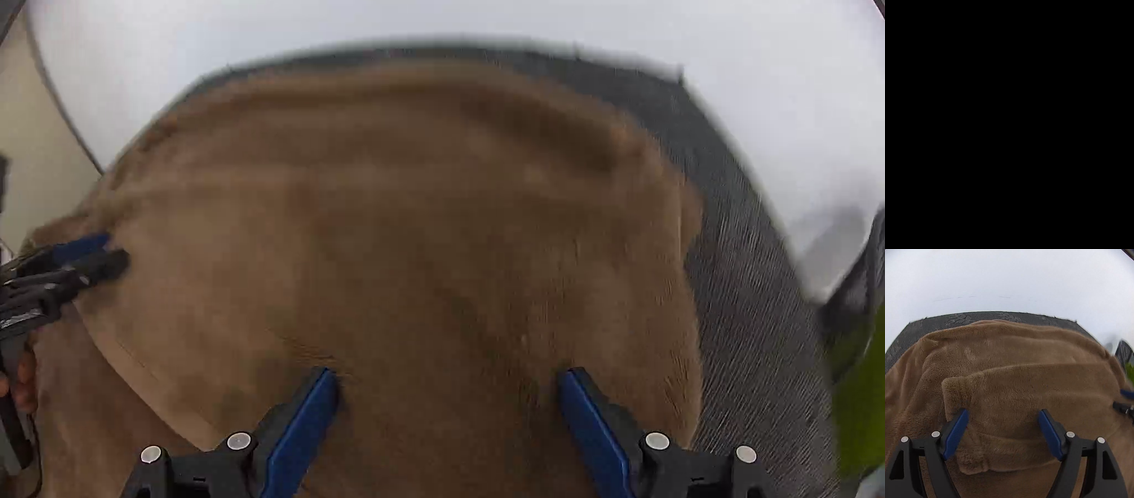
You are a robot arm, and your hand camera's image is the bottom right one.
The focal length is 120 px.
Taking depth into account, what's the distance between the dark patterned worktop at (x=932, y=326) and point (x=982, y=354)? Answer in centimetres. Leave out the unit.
22.0

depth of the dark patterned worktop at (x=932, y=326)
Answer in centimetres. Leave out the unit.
26.3

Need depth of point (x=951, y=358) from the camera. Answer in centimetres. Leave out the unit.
15.9

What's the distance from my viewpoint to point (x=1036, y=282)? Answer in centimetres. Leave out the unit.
36.8

